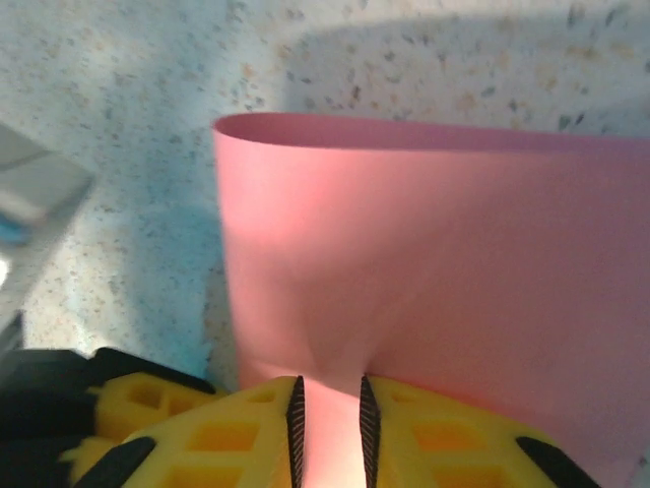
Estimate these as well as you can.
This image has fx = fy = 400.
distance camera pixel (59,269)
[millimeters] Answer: Estimated at 205 mm.
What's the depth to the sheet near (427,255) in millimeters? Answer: Its depth is about 80 mm.
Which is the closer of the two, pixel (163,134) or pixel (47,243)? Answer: The closer one is pixel (47,243).
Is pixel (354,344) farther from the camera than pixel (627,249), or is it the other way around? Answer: Pixel (354,344), I'd say.
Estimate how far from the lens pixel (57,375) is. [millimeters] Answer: It's roughly 105 mm from the lens.
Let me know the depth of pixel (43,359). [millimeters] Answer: It's about 109 mm away.
